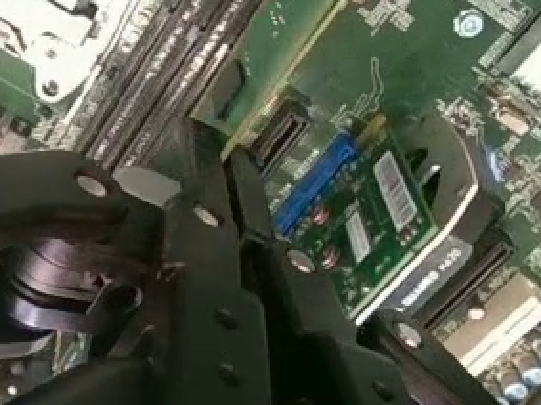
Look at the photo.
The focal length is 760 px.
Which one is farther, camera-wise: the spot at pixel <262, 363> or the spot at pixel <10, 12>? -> The spot at pixel <10, 12>.
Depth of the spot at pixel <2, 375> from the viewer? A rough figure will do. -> 0.27 metres.
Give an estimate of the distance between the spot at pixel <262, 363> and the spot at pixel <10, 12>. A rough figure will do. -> 0.16 metres.
